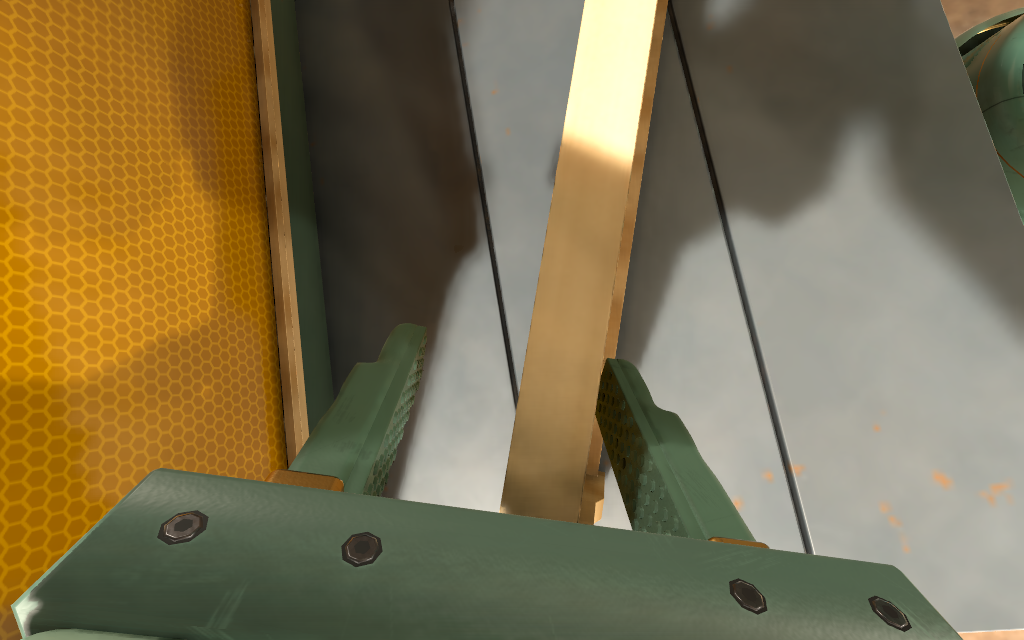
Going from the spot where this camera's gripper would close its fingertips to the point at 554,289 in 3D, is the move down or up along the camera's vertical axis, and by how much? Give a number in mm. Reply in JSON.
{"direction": "up", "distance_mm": 24}

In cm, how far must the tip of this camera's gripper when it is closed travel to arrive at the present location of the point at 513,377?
12.9

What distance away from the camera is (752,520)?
23.6 centimetres

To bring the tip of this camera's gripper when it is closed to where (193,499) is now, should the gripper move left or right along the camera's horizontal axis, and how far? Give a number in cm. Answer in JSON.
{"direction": "left", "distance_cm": 4.0}

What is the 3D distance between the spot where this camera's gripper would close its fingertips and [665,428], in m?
0.056

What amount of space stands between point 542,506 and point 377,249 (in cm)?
24.1

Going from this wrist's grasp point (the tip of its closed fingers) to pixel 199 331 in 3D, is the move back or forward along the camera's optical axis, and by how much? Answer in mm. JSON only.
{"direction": "forward", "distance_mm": 32}

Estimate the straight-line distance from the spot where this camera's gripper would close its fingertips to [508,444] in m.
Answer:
0.131

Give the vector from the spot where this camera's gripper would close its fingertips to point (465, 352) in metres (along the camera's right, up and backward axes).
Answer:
(-0.030, -0.004, -0.130)

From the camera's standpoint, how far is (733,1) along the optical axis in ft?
0.894

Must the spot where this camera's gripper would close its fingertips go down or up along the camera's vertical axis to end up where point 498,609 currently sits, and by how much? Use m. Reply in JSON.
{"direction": "down", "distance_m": 0.017}

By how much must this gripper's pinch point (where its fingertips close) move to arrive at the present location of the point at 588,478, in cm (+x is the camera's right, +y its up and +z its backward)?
(4.0, -6.7, -8.1)

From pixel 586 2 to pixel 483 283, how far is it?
0.181 m

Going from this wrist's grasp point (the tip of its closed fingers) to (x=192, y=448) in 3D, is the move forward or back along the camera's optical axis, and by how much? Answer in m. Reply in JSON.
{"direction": "forward", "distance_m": 0.019}

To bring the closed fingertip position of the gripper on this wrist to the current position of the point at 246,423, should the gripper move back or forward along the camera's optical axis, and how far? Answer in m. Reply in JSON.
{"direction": "forward", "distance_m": 0.046}

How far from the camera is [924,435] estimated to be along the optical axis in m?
0.224

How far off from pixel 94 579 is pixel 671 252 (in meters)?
0.265

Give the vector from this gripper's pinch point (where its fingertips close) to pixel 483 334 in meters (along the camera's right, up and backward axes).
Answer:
(-0.018, 0.007, -0.128)

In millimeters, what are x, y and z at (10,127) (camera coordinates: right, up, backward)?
(-153, 59, -134)

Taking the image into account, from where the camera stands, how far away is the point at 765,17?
267mm
